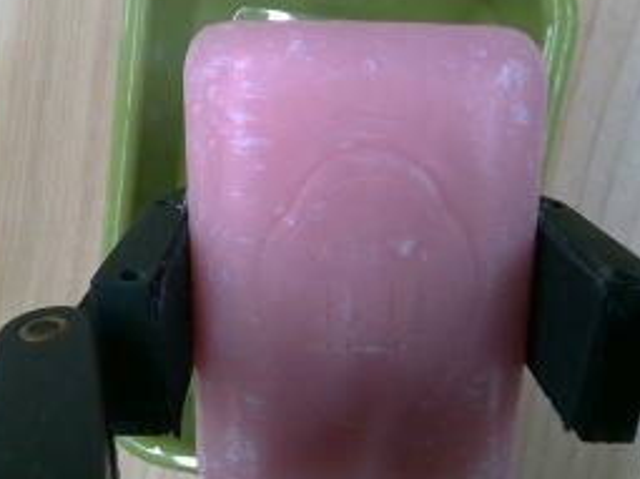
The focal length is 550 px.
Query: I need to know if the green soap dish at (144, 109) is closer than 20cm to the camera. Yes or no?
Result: Yes.
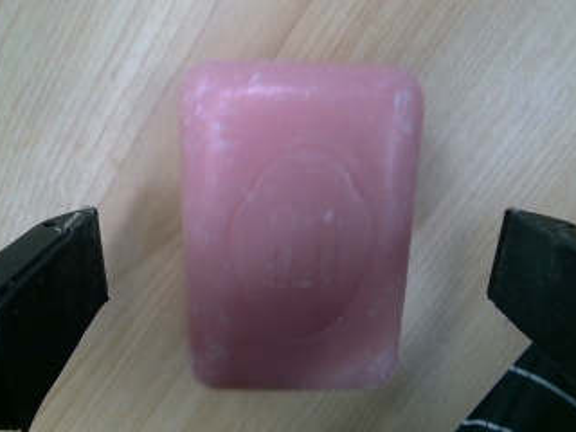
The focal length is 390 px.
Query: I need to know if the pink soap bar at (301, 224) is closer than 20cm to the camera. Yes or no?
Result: Yes.
